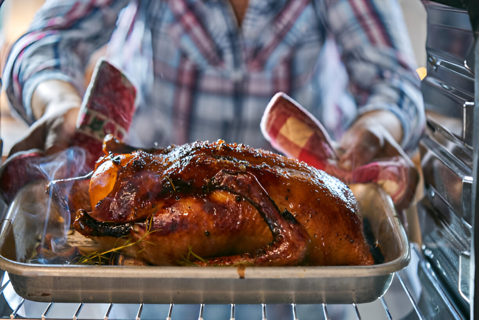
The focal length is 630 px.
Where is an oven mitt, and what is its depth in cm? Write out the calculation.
Location: (324, 154)
Edges: (263, 115), (413, 193)
Span in the image = √((413 - 263)² + (193 - 115)²) = 169 px
Real span ≈ 19.0 cm
Distance = focal length × real span / span in the image = 630 × 19.0 / 169 = 70.8 cm
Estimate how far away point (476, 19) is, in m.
0.478
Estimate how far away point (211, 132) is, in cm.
83.3
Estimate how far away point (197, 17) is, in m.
0.831
